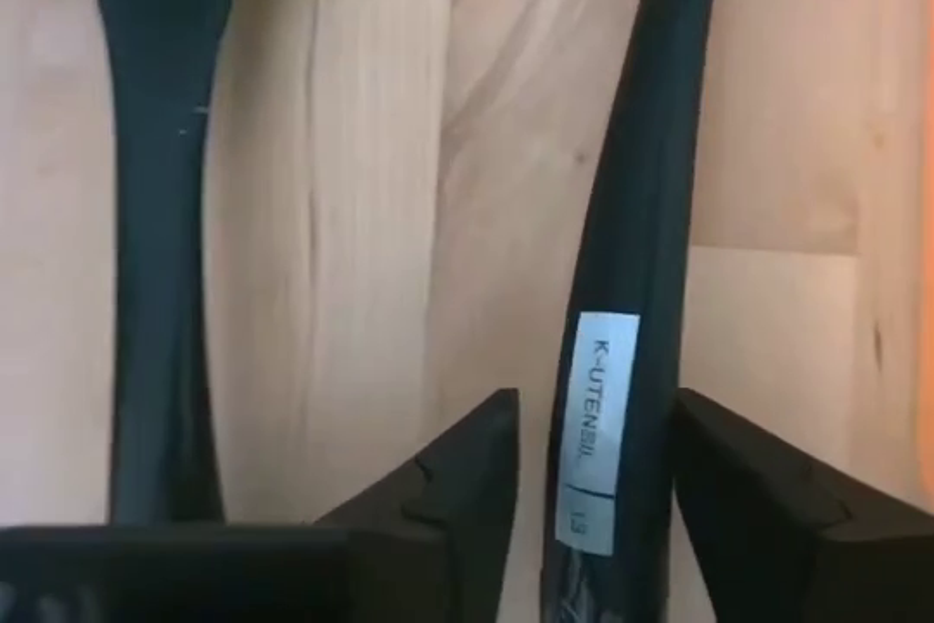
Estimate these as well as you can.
Input: longest dimension the white label
Output: About 40 mm.
Input: Give me the range from the camera to the white label.
Output: About 95 mm.
